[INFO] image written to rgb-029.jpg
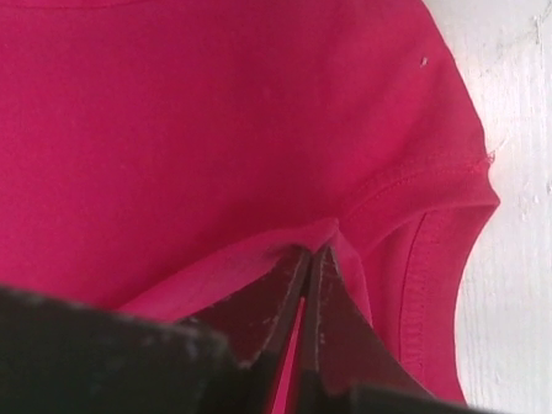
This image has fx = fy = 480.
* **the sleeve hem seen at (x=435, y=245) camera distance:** 24.1 centimetres
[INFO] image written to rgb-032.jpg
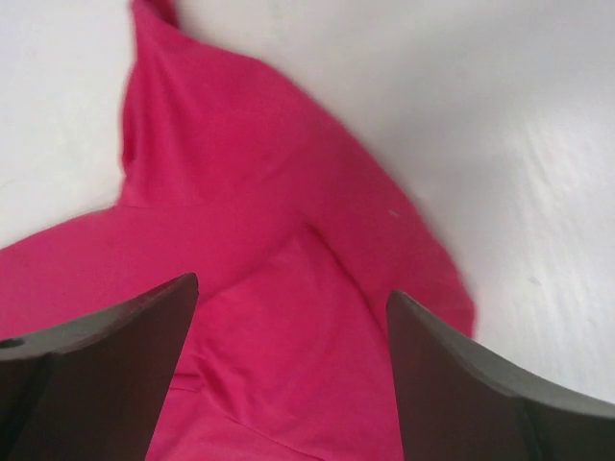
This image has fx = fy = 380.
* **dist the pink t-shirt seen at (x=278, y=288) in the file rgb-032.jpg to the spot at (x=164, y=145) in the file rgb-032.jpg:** 13.0 centimetres
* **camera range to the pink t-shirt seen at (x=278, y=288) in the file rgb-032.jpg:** 26.4 centimetres
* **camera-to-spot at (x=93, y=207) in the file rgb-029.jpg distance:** 25.3 centimetres
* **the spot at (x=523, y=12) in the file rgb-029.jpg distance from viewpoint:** 21.0 centimetres
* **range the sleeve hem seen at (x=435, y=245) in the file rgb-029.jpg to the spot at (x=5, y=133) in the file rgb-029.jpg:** 22.5 centimetres
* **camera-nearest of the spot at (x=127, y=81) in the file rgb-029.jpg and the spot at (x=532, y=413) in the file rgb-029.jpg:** The spot at (x=127, y=81) in the file rgb-029.jpg
